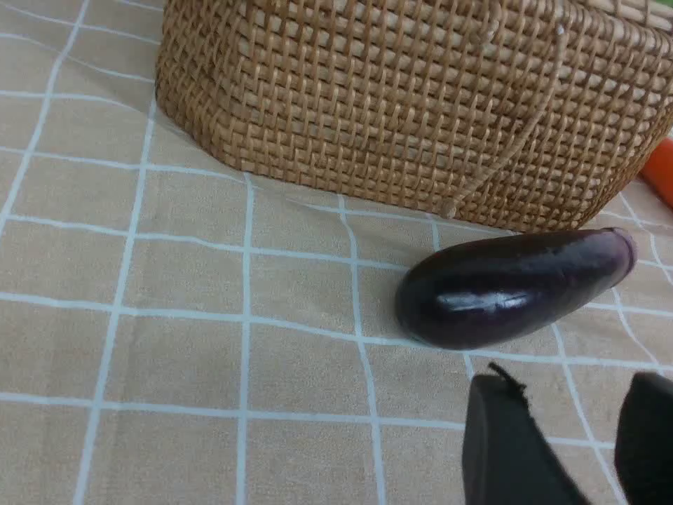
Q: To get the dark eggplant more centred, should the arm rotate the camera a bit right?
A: Yes.
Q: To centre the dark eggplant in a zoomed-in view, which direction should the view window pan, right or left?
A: Right.
